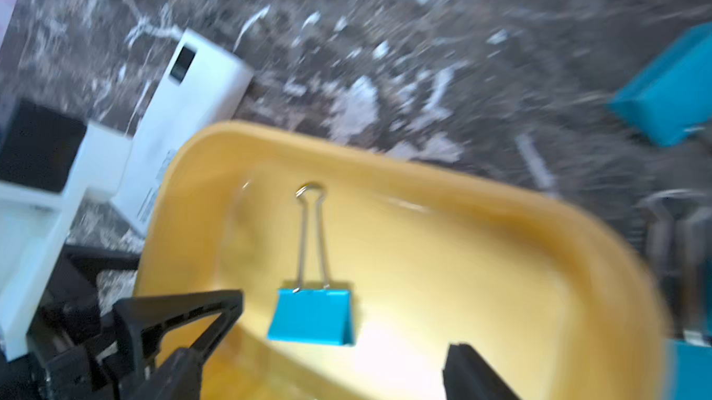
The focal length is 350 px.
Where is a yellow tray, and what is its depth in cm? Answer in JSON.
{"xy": [463, 259], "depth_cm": 20.6}
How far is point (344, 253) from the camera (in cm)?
23.4
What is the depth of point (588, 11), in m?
0.198
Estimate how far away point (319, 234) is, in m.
0.242
